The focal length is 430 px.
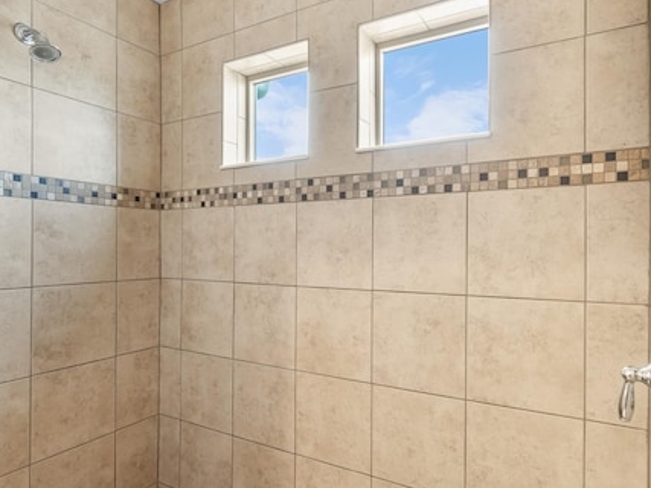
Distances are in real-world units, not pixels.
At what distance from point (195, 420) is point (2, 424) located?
71 cm

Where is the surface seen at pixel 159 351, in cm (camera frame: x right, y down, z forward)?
(-81, 53, 220)

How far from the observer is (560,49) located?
4.13ft

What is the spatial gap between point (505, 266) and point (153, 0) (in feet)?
6.85

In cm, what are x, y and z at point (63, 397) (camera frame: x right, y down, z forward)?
(-106, 62, 185)

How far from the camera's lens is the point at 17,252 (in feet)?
5.64

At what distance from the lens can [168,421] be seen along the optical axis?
2.16 metres

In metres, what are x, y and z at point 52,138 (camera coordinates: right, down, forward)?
(-1.09, -0.42, 1.83)

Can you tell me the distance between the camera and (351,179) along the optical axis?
1633 millimetres

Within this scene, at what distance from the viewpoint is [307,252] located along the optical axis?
5.69ft

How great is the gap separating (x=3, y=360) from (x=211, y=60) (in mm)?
1478

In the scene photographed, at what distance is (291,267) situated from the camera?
69.9 inches

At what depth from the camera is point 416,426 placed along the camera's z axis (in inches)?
58.4

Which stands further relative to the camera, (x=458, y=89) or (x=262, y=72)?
(x=262, y=72)

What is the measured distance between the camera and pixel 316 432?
5.59ft

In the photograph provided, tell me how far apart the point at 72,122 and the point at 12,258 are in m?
0.60

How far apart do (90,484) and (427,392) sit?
1518 mm

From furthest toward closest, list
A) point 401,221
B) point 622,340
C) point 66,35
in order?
point 66,35, point 401,221, point 622,340

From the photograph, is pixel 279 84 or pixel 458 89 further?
pixel 279 84

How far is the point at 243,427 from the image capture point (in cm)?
190

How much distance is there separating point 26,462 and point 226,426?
733mm

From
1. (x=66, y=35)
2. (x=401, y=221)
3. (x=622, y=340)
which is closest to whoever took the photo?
(x=622, y=340)

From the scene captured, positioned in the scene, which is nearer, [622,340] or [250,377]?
[622,340]
